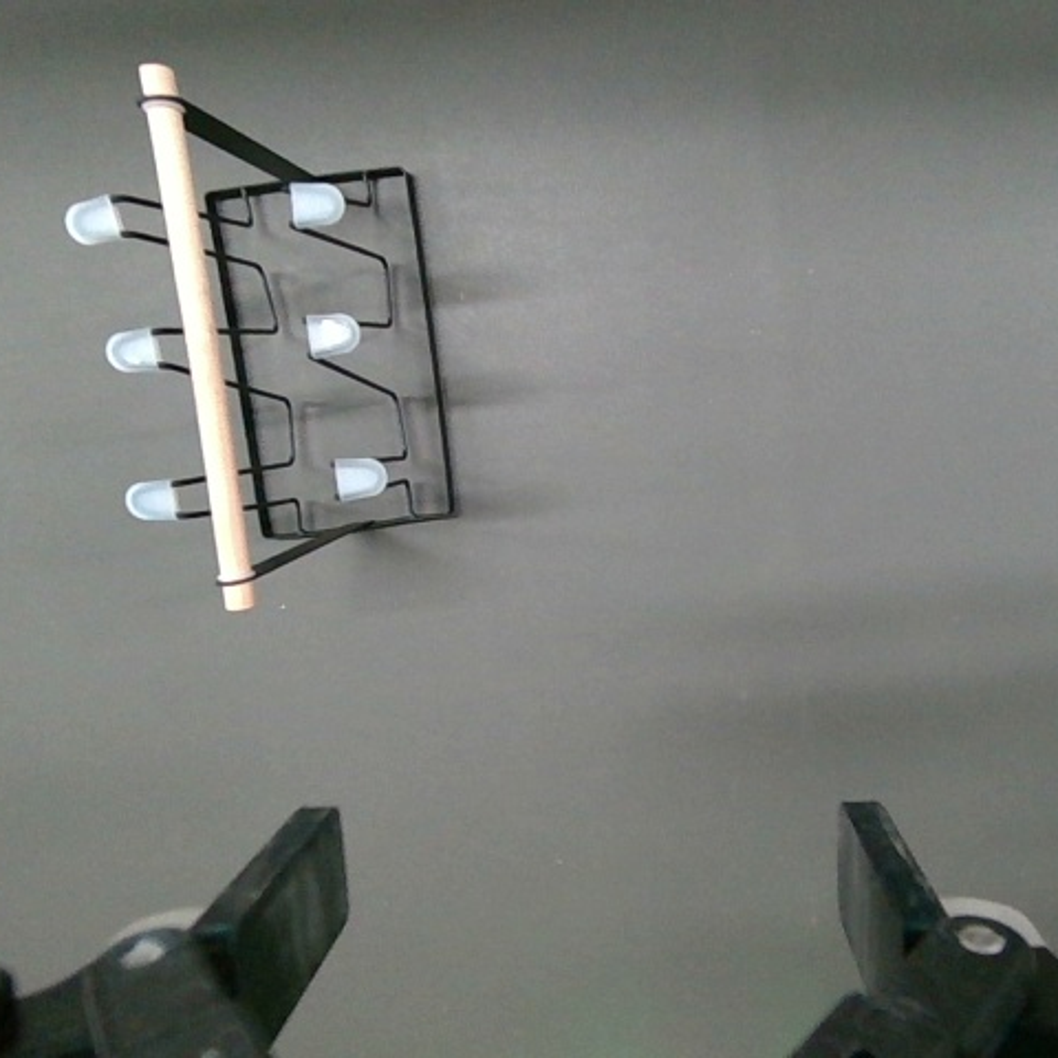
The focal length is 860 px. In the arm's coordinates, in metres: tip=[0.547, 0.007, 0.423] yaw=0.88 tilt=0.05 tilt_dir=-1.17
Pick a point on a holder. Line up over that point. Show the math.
Holder: at (203, 366)
Going straight down, the gripper lands at: (647, 548)
Offset right in the image: about -0.202 m
Offset up in the image: about 0.114 m
Image right, in the arm's axes = (cos(yaw), sin(yaw)) = (cos(0.88), sin(0.88)) = (0.637, 0.771)
Image up, in the arm's axes = (-sin(yaw), cos(yaw)) = (-0.771, 0.637)
Move = offset right * image right + offset up * image up = -0.202 * (0.637, 0.771) + 0.114 * (-0.771, 0.637) = (-0.217, -0.083) m
Goal = tip + move = (0.547, 0.007) + (-0.217, -0.083) = (0.330, -0.076) m
Length of the move = sqrt((-0.217)^2 + (-0.083)^2) = 0.232 m
Lined up before moving (within 0.02 m)? 0.232 >= 0.02, so no
